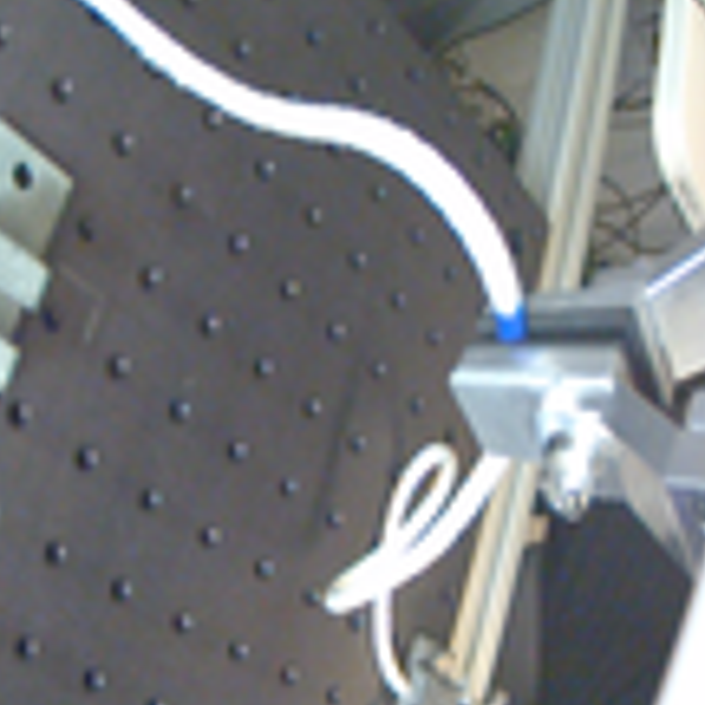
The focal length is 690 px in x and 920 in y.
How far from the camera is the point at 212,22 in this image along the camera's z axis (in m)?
0.238

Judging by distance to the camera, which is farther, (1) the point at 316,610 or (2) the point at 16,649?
(1) the point at 316,610

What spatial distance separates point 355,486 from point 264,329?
6.4 centimetres

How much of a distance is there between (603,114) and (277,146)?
10.74 inches

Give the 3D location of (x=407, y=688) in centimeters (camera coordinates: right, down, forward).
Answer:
(2.5, 11.2, 29.1)

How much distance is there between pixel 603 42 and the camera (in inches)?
17.48

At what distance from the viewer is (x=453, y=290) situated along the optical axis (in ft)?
1.036

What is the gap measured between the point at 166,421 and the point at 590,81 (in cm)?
33.8

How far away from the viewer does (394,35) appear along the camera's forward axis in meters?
0.294

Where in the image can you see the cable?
[290,114]

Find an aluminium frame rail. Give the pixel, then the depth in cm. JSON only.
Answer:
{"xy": [564, 120], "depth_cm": 41.5}

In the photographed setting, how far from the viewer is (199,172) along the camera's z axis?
23.4 cm

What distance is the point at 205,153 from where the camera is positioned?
0.236 metres

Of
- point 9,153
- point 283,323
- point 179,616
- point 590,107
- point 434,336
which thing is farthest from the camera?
point 590,107

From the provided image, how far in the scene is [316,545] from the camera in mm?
266

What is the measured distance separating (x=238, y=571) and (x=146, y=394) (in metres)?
0.060

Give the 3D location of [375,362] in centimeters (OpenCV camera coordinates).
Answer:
(1.0, 0.3, 28.7)

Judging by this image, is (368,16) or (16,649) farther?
(368,16)

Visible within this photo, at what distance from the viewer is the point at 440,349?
1.017 feet
